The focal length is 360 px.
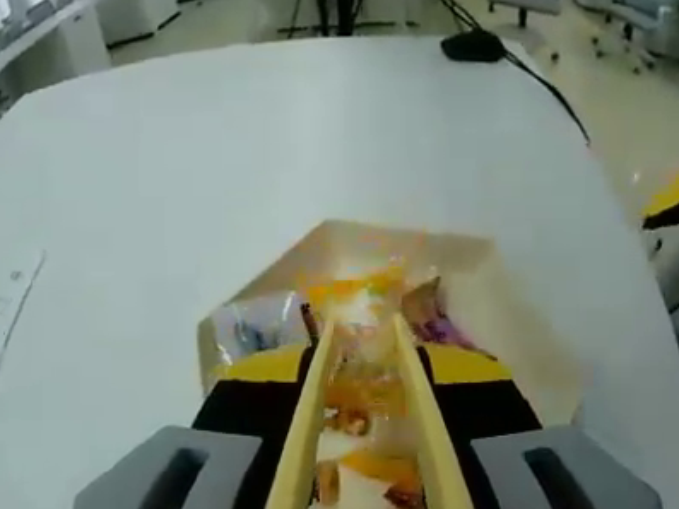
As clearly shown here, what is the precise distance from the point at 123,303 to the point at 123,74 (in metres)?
0.534

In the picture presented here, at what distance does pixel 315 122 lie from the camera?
0.367 meters

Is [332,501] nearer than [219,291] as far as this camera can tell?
Yes

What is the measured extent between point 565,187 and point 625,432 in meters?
0.220

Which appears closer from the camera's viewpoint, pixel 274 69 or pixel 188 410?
pixel 188 410

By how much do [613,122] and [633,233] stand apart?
1844mm

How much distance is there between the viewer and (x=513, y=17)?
2213 mm

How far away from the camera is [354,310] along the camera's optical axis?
0.141m

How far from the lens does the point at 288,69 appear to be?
17.80 inches

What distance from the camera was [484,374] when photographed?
86 mm

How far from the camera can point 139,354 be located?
0.230 m

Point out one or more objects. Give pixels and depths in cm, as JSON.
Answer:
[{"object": "table", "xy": [182, 181], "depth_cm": 33.3}, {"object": "orange-yellow snack packet", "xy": [360, 296], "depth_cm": 14.6}, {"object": "beige tray", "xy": [479, 251], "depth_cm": 22.2}]

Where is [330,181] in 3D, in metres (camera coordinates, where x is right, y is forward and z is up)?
(-0.008, 0.312, 0.063)

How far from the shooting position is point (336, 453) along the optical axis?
7.12 inches

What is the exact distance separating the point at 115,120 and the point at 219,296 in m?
0.376

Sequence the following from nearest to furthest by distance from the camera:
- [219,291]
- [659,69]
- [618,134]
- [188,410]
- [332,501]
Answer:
[332,501]
[188,410]
[219,291]
[618,134]
[659,69]

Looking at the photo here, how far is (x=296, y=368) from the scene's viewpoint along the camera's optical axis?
3.80 inches

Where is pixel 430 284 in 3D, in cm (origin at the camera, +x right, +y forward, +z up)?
(5.4, 21.4, -1.9)
